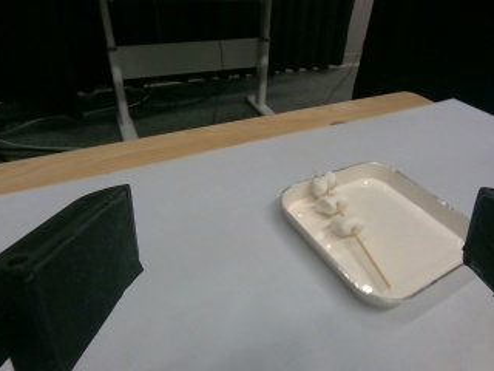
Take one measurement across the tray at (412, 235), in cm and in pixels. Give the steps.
Physical size ≈ 14.7 cm
Edges: (334, 172), (434, 281)
Size in pixels = √((434 - 334)² + (281 - 172)²) = 148 px
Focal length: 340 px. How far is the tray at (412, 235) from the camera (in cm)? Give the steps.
Depth = focal length × physical size / size in pixels = 340 × 14.7 / 148 = 33.8 cm
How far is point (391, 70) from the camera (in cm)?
127.9
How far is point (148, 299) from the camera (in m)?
0.249
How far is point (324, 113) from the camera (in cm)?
57.4
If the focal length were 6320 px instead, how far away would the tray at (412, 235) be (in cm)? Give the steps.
Depth = focal length × physical size / size in pixels = 6320 × 14.7 / 148 = 627.7 cm
